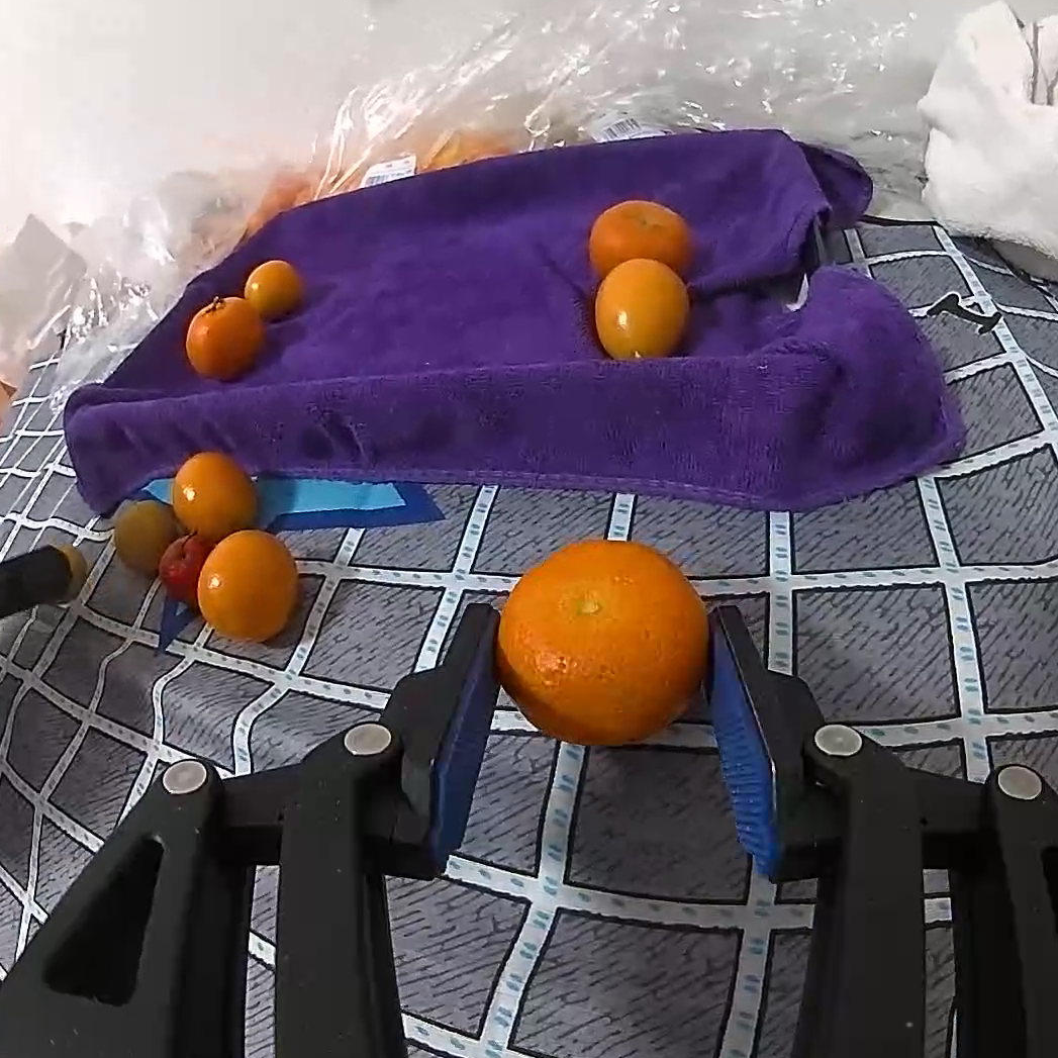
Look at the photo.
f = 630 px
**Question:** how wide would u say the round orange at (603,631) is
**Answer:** About 37 millimetres across.

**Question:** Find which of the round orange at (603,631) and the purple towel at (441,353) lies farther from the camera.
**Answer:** The purple towel lies farther out.

